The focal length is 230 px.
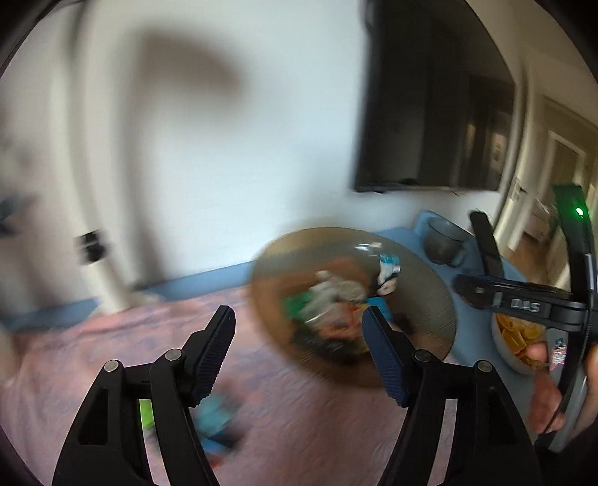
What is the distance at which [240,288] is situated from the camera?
12.84 inches

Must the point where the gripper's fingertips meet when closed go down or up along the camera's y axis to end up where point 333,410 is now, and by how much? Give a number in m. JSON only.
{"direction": "down", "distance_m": 0.131}

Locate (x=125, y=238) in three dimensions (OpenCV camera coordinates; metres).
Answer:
(-0.254, -0.017, 0.273)

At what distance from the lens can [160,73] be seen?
0.612ft

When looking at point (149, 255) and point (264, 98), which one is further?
point (149, 255)

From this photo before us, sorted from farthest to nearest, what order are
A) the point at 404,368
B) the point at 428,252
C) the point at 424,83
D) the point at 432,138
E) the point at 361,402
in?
the point at 428,252, the point at 432,138, the point at 424,83, the point at 361,402, the point at 404,368

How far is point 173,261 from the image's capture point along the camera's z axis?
33.4 centimetres

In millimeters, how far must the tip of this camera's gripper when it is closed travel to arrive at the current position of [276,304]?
173

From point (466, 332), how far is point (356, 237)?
25.9 centimetres

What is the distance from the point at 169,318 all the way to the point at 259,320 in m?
0.134

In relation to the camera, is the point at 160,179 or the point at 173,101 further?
the point at 160,179

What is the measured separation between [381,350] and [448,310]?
0.223m

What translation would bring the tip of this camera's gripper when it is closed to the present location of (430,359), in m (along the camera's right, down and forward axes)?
(0.049, 0.006, -0.064)

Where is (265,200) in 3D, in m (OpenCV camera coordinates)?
(-0.050, -0.079, 0.363)

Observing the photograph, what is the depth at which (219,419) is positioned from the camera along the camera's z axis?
172mm

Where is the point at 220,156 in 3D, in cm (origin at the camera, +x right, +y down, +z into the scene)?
(-10.6, -13.0, 29.2)

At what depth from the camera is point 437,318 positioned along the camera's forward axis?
24.8 cm

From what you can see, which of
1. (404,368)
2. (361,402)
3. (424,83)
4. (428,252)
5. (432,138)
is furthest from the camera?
(428,252)

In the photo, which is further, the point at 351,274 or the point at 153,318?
the point at 351,274

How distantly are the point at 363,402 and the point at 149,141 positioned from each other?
40.1 centimetres

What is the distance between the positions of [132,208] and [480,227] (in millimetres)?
610

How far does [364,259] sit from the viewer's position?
37.7 cm

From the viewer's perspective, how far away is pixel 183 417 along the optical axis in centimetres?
4.3

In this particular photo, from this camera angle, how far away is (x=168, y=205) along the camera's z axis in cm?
28.8

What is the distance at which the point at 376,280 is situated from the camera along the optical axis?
13.98 inches

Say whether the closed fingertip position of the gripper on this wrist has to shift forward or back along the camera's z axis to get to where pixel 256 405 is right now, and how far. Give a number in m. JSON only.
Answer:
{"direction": "forward", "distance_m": 0.063}

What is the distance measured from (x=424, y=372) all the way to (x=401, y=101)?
348 millimetres
